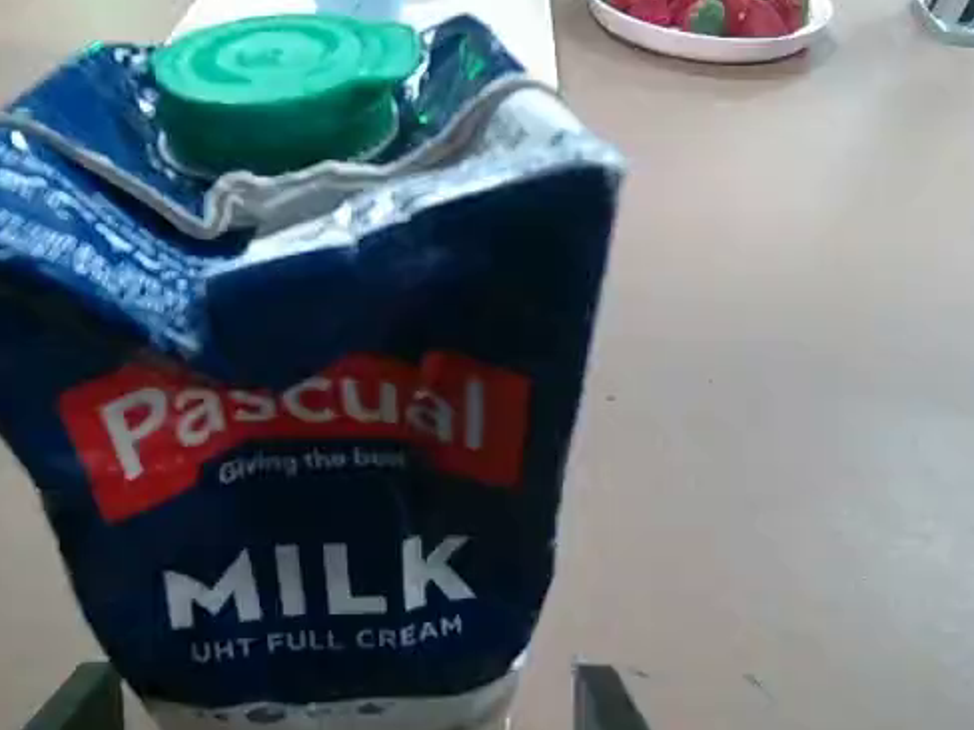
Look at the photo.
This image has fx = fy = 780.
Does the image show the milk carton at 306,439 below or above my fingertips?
above

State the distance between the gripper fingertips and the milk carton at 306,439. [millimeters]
approximately 78 mm

